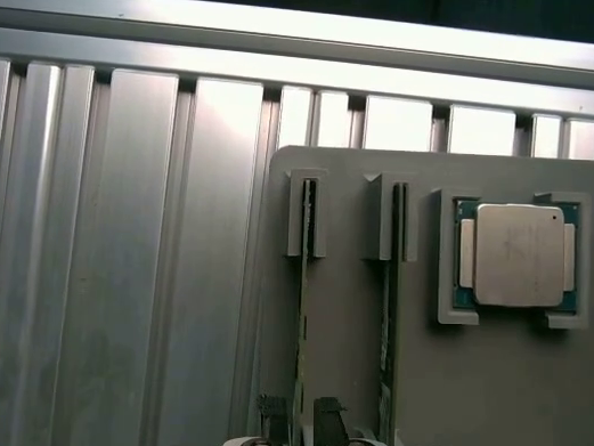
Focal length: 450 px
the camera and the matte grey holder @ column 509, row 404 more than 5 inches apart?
Yes.
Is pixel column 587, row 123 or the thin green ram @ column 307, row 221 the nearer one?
The thin green ram @ column 307, row 221.
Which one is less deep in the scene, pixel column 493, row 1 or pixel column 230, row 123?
Pixel column 230, row 123.
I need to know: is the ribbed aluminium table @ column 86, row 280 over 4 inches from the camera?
Yes.
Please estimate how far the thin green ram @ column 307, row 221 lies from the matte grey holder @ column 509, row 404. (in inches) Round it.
Approx. 5 inches.
